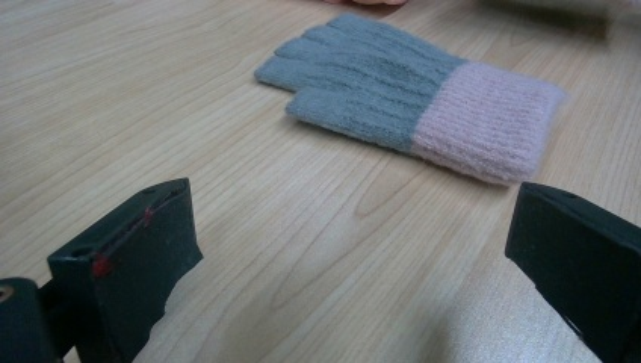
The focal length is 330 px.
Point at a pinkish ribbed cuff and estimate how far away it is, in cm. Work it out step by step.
Position in the image: (481, 130)
Edges: (433, 102), (545, 142)
Span in the image = sqrt((545 - 433)**2 + (142 - 102)**2) = 119 px
Actual span ~ 5.2 cm
Depth = focal length * actual span / span in the image = 330 * 5.2 / 119 = 14.4 cm
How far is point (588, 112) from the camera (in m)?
0.185
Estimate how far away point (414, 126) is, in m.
0.154
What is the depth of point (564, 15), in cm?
26.4
